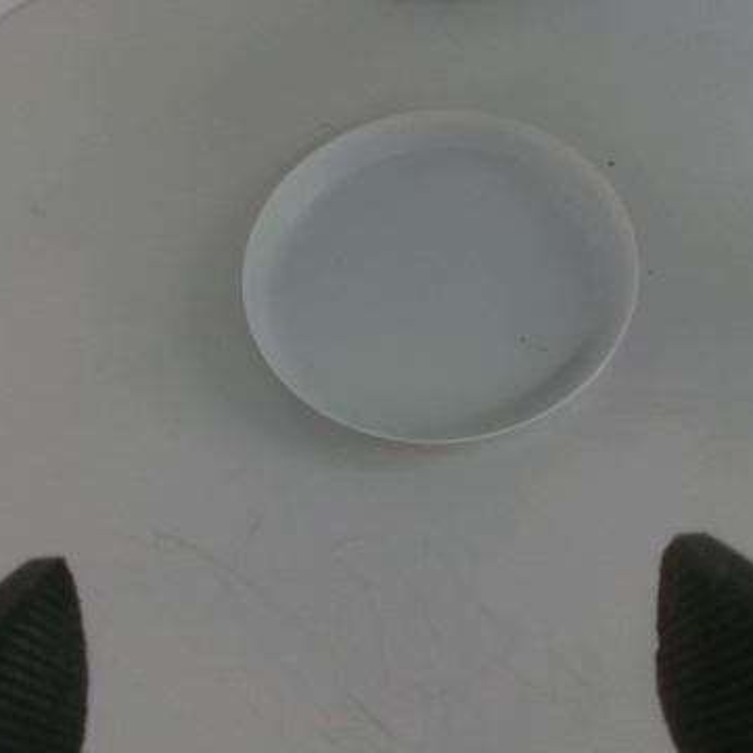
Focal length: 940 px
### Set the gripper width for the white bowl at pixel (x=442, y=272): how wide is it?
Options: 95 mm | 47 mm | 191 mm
191 mm

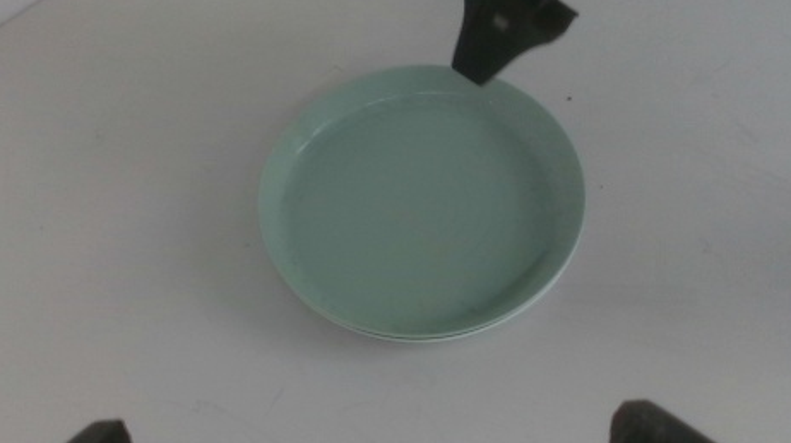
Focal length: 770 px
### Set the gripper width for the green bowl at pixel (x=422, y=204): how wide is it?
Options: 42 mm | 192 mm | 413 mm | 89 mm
192 mm

